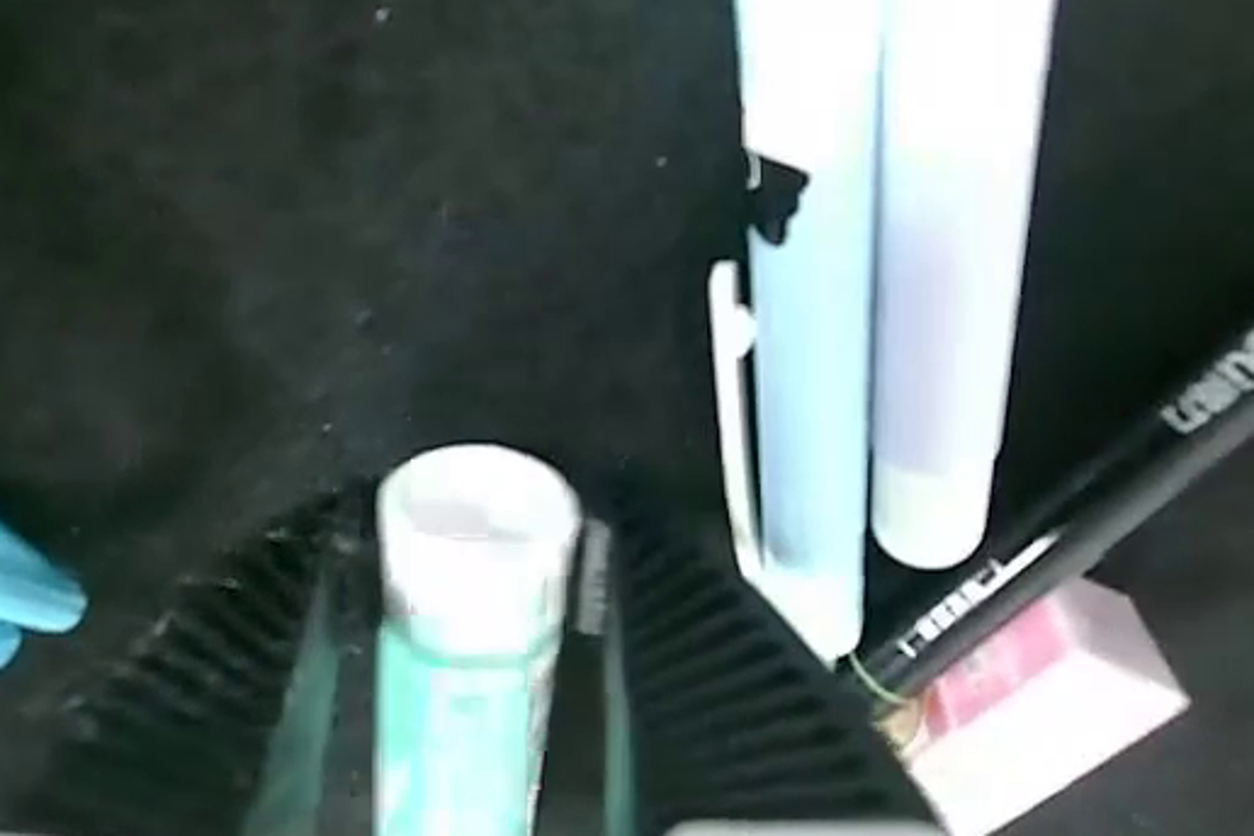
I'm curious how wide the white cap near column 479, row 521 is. 0.8 inches
